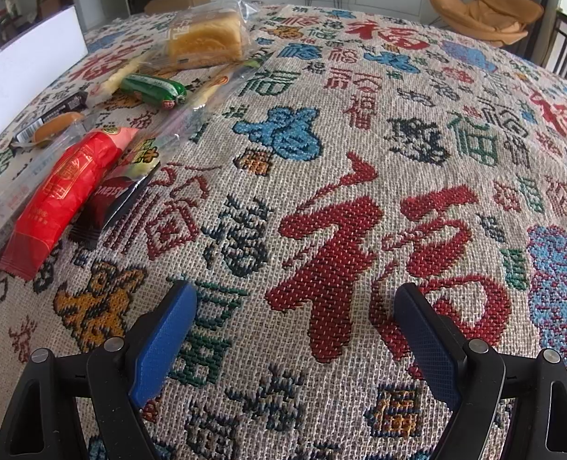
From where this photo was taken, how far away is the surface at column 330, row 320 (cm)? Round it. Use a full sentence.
From where the picture was taken, the surface at column 330, row 320 is about 11 centimetres away.
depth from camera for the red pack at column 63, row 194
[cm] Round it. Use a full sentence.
The z-distance from the camera to the red pack at column 63, row 194 is 12 centimetres.
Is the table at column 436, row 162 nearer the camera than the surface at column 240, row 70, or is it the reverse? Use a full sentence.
Depth-wise, of the table at column 436, row 162 and the surface at column 240, row 70, the nearer is the table at column 436, row 162.
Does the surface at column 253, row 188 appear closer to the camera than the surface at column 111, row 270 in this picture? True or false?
False
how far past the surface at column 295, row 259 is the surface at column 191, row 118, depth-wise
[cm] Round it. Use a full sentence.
The difference in camera distance, the surface at column 191, row 118 minus the surface at column 295, row 259, is 6 centimetres.
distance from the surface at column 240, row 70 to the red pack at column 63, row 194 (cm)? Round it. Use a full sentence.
In the real scene, the surface at column 240, row 70 and the red pack at column 63, row 194 are separated by 18 centimetres, point to point.
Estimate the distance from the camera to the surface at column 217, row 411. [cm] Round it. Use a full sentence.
The surface at column 217, row 411 appears at a camera distance of 9 centimetres.
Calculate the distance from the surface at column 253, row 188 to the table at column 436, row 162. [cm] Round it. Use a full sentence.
Measured point to point, the surface at column 253, row 188 and the table at column 436, row 162 are 12 centimetres apart.
